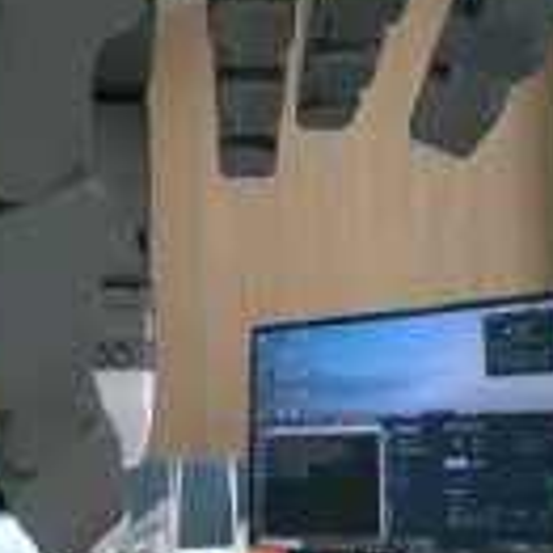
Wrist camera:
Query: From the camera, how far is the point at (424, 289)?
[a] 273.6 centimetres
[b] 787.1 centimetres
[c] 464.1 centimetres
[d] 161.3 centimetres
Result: a
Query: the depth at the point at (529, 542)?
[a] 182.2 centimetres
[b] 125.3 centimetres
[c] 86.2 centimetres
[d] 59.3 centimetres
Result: c
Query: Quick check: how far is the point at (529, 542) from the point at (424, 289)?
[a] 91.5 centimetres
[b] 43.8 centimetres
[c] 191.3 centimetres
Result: c
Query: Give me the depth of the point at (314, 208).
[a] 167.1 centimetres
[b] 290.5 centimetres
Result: b
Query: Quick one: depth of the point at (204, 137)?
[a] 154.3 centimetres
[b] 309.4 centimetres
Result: b
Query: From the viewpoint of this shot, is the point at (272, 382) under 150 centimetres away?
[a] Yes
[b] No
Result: a
